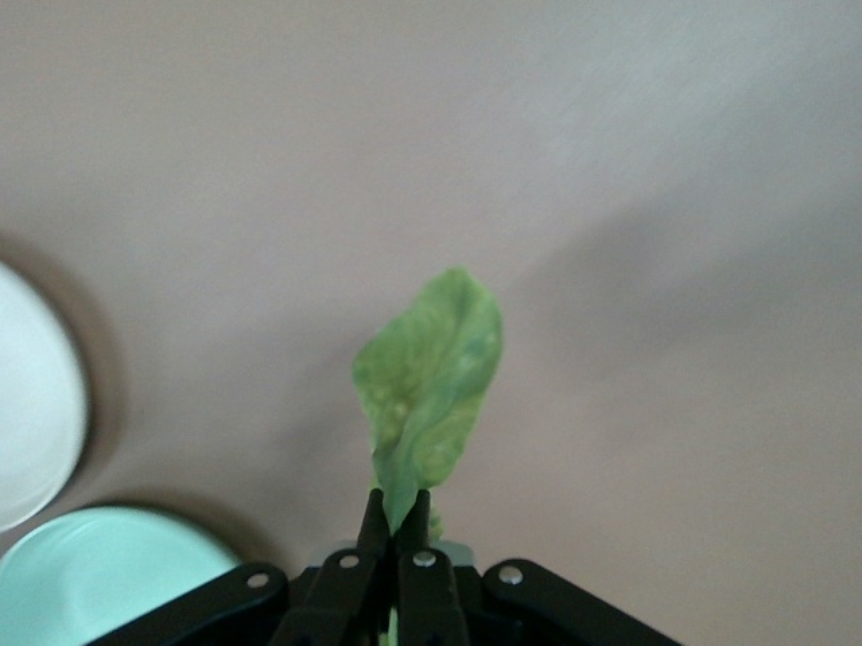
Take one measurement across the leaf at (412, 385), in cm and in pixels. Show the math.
True size ≈ 4.1 cm
Edges: (367, 343), (468, 438)
Apparent size = √((468 - 367)² + (438 - 343)²) = 139 px
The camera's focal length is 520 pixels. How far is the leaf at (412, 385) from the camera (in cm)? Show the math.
Distance from the camera = focal length × true size / apparent size = 520 × 4.1 / 139 = 15.3 cm
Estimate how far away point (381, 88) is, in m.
0.292
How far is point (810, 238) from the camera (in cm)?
28.8
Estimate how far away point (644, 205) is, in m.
0.292
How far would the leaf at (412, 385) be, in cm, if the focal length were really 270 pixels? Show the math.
Distance from the camera = focal length × true size / apparent size = 270 × 4.1 / 139 = 8.0 cm
